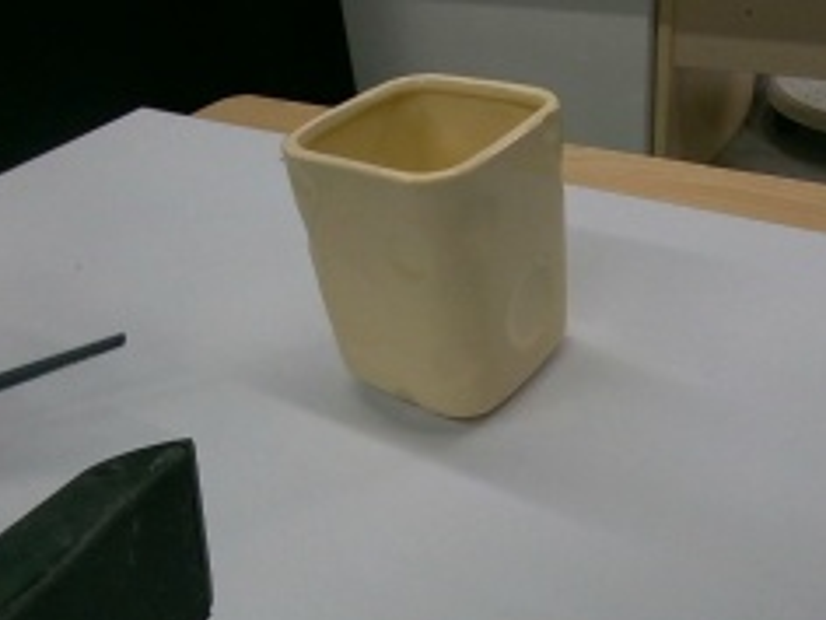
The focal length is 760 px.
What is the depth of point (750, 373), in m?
0.32
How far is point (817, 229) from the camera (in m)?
0.43
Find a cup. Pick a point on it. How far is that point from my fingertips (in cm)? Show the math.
Where the fingertips would meet: at (548, 464), depth ≈ 11.2 cm
Cup: at (439, 236), depth ≈ 24.7 cm
Ahead = object depth − fingertip depth = 24.7 − 11.2 = 13.5 cm
Right of the fingertips ≈ -2.5 cm
Down from the fingertips ≈ -6.6 cm
Straight-line distance = √(ahead² + right² + down²) = √(13.5² + (-2.5)² + (-6.6)²) = 15.2 cm
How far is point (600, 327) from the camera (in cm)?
35.1
